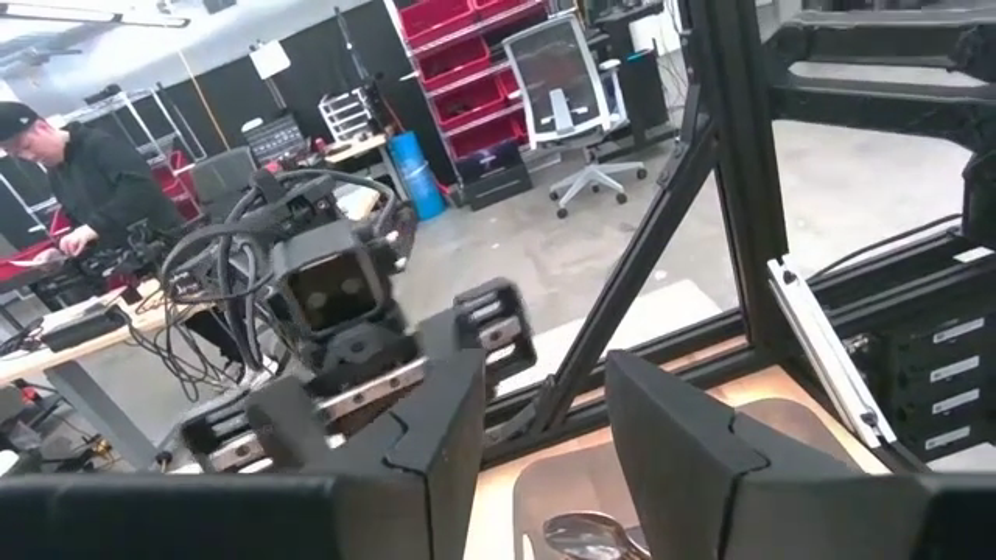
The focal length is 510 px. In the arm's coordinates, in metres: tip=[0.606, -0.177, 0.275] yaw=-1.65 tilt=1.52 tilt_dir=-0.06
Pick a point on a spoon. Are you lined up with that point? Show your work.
Spoon: pixel (585, 535)
Where the gripper would land if it went straight down: below the image
Offset right in the image: about -0.027 m
Offset up in the image: about 0.131 m
Image right, in the arm's axes = (cos(yaw), sin(yaw)) = (cos(-1.65), sin(-1.65)) = (-0.079, -0.997)
Image up, in the arm's axes = (-sin(yaw), cos(yaw)) = (0.997, -0.079)
Move = offset right * image right + offset up * image up = -0.027 * (-0.079, -0.997) + 0.131 * (0.997, -0.079) = (0.133, 0.017) m
Target = tip + move = (0.606, -0.177) + (0.133, 0.017) = (0.739, -0.160) m
Distance to move = sqrt(0.133^2 + 0.017^2) = 0.134 m
Lined up (within 0.02 m)? 0.134 >= 0.02, so no
